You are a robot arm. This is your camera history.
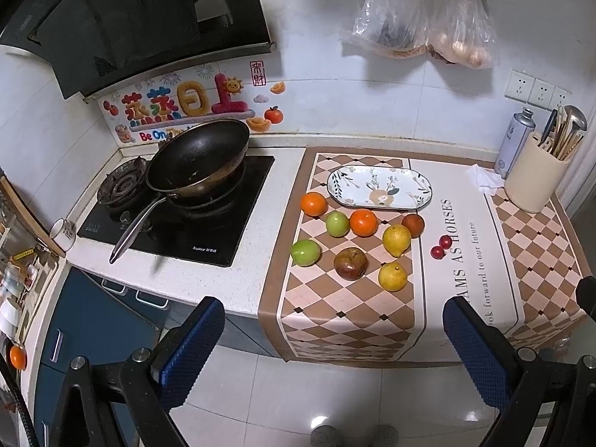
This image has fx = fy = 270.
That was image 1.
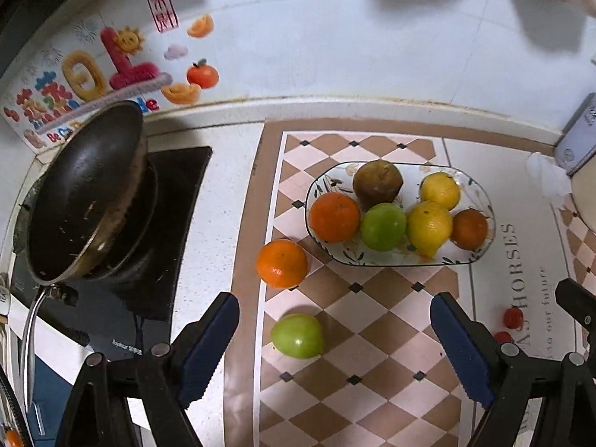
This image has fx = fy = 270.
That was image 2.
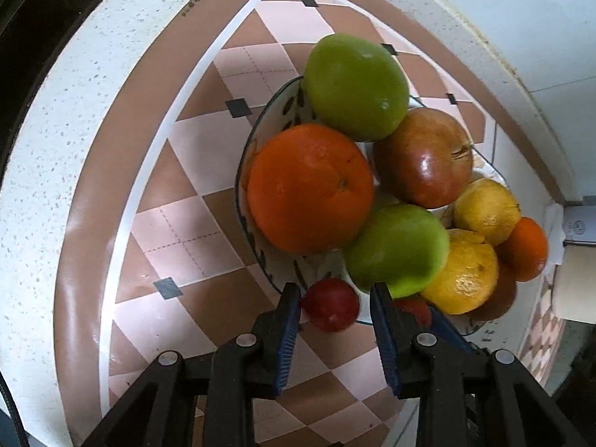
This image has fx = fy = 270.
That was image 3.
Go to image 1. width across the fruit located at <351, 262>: 6.6 cm
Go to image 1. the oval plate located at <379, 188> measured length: 28.8 cm
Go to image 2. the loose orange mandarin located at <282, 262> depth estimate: 29.8 cm
